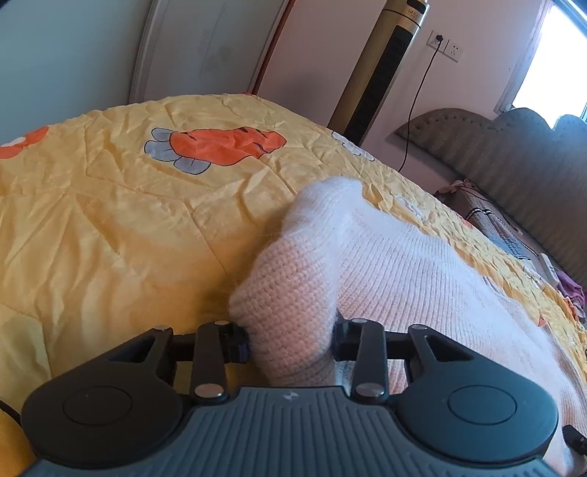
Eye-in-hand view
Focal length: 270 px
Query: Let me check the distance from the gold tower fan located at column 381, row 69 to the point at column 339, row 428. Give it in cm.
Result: 84.4
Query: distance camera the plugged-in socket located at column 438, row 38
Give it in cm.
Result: 81.7
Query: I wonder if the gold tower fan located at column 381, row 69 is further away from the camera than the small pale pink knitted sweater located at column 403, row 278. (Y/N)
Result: Y
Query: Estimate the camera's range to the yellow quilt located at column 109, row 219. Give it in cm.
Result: 15.5
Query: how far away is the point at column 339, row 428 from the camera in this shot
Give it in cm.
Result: 4.7
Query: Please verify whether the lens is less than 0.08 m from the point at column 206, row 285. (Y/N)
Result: N
